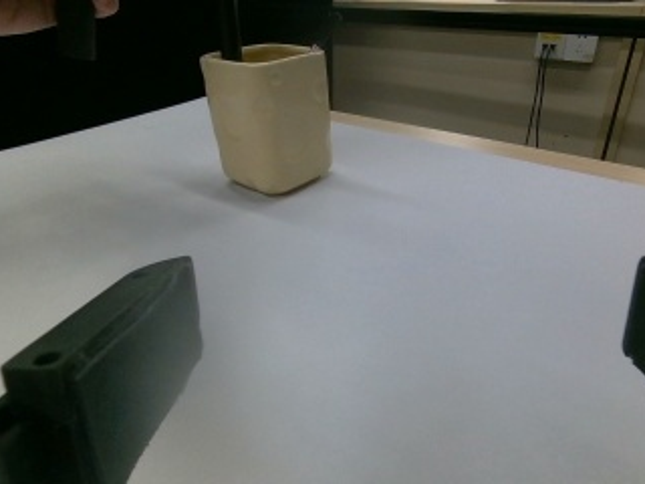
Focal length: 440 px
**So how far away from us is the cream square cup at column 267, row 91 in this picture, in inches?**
13 in.

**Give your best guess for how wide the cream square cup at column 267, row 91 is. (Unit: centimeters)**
10 cm.

